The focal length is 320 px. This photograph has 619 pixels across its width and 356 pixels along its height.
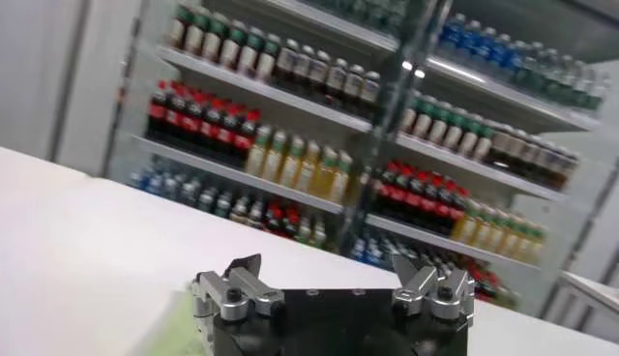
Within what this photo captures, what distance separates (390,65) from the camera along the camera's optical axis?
1.318 meters

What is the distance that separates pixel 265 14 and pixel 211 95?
1.465ft

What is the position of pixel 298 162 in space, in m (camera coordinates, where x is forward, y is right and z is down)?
(1.332, -0.047, -0.088)

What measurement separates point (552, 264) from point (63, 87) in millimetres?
2663

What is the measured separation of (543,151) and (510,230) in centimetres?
38.3

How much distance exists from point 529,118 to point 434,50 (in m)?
0.652

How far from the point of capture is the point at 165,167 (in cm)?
149.7

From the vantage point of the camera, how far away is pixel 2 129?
6.016 feet

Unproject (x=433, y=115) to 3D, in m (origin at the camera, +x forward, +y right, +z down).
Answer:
(1.377, 0.537, -0.292)

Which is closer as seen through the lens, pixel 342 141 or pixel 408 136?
pixel 408 136

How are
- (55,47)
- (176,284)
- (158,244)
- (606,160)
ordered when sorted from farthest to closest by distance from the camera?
(55,47) > (606,160) > (158,244) > (176,284)

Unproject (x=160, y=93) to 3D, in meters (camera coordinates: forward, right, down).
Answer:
(1.255, -0.592, -0.355)

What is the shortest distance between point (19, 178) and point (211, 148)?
0.828 m

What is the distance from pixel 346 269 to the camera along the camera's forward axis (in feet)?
1.941

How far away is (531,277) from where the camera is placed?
1505mm

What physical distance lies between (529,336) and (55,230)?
31.30 inches

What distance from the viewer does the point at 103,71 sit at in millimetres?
1782

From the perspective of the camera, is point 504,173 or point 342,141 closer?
point 504,173

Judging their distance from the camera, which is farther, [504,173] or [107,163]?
[504,173]

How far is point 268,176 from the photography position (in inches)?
52.29

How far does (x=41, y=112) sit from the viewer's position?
182.4cm

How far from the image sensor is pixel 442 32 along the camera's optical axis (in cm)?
133.9

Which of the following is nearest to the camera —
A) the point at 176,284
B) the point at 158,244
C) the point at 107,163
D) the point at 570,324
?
the point at 176,284
